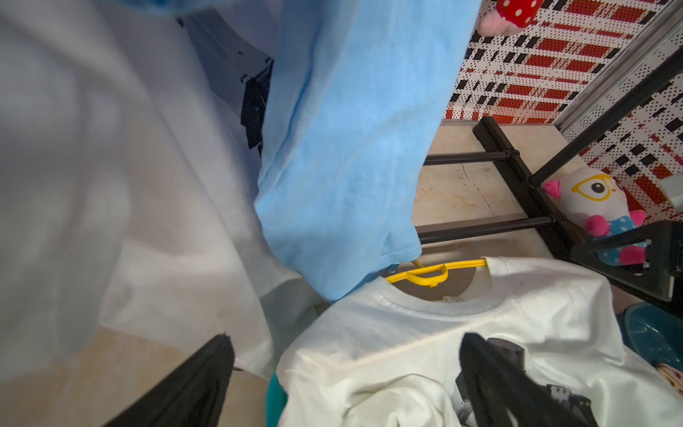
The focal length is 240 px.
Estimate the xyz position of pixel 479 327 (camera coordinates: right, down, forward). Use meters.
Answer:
(0.138, 0.112, 0.246)

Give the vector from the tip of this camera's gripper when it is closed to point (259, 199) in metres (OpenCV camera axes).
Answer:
(-0.056, -0.057, 0.062)

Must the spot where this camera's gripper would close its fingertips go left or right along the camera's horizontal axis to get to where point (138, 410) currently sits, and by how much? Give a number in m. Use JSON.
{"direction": "left", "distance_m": 0.053}

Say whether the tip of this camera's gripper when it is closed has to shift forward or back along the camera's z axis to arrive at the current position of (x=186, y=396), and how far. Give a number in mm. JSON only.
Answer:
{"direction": "back", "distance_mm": 24}

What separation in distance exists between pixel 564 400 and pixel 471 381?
11.24 inches

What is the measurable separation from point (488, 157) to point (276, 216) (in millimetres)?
516

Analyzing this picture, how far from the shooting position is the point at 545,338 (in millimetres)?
267

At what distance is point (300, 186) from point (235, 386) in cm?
26.5

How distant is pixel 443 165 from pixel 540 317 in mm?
331

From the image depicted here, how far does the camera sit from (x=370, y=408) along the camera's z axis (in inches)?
8.44

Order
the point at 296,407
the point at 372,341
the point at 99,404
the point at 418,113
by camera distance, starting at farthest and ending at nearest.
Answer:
the point at 99,404, the point at 372,341, the point at 296,407, the point at 418,113

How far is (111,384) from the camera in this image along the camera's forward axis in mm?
273

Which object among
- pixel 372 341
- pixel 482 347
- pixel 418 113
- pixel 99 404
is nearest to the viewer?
pixel 482 347

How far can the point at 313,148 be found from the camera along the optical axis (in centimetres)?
14.0

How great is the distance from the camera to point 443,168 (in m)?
0.522

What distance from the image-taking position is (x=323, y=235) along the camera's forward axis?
0.223 meters

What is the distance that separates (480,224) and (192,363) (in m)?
0.494

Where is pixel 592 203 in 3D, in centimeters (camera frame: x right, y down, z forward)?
(45.2, -1.4, 43.8)

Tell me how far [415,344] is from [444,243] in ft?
0.786

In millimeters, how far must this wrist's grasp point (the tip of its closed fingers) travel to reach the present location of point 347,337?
135

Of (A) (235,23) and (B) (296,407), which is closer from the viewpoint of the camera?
(A) (235,23)

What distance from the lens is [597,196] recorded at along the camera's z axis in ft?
1.438

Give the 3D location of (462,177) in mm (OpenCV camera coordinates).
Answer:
(254, -69, 519)

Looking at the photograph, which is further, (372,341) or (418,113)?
(372,341)

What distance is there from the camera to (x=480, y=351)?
0.262 feet

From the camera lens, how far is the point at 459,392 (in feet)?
0.826

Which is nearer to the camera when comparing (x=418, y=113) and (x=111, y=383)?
(x=418, y=113)
